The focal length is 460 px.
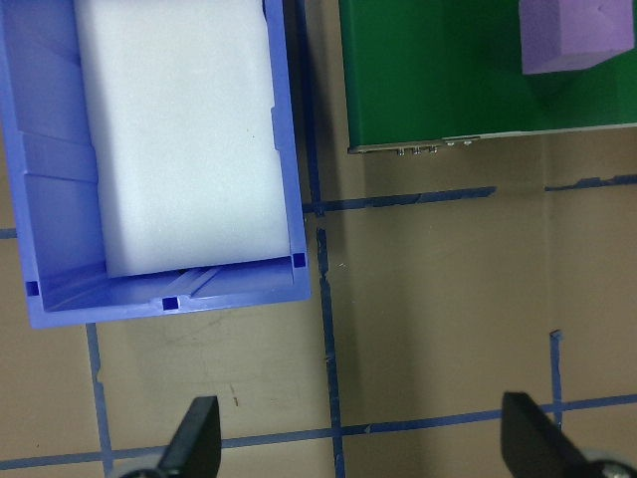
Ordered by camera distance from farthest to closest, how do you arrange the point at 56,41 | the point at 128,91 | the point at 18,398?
the point at 18,398 > the point at 128,91 > the point at 56,41

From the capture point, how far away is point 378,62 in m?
0.391

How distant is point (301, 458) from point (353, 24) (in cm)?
43.1

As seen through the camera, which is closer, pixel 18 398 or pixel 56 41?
pixel 56 41

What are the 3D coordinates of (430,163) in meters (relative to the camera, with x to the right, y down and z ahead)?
(0.110, -0.077, 0.469)

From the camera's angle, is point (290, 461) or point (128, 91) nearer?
point (128, 91)

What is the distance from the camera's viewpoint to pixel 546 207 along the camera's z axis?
47.8 centimetres

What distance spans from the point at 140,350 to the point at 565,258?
17.84 inches

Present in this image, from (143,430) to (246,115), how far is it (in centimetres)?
34.2

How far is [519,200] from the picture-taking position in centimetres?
47.6

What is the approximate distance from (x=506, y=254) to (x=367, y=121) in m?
0.211

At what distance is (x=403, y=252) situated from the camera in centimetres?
47.6

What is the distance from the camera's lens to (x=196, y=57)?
422mm

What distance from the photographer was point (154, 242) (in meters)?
0.431

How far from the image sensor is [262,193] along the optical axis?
433 millimetres

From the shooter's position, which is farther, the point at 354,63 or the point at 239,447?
the point at 239,447

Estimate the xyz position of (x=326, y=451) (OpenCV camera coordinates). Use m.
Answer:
(0.005, 0.227, 0.492)

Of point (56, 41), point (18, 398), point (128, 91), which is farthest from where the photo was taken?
point (18, 398)

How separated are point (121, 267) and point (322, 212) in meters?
0.199

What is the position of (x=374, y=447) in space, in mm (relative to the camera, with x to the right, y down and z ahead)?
(56, 223, 494)

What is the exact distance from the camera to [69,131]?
1.270 feet

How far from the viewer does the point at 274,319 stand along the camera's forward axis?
1.568ft

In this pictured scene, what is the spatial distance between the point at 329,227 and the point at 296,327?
0.110 meters
